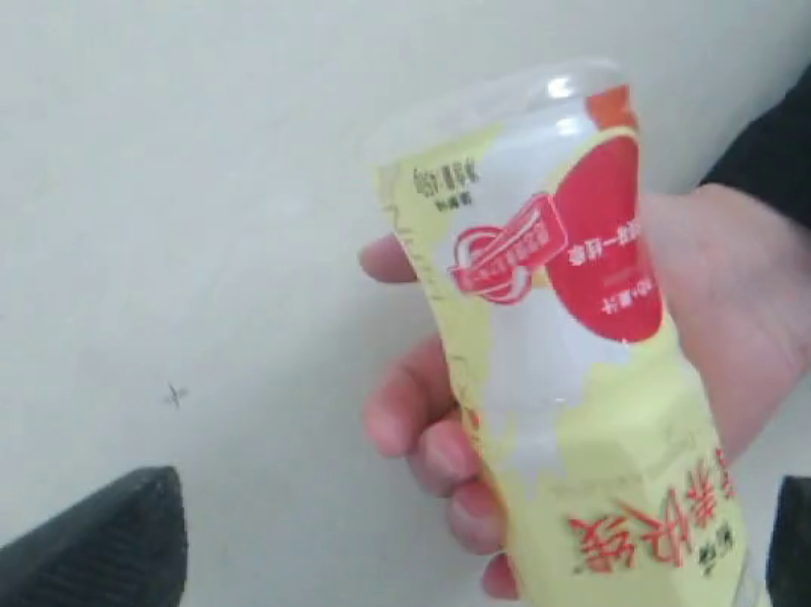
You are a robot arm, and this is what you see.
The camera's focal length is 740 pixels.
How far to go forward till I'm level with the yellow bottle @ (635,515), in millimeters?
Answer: 9
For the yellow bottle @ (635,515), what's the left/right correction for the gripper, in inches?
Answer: 1.0 to the right
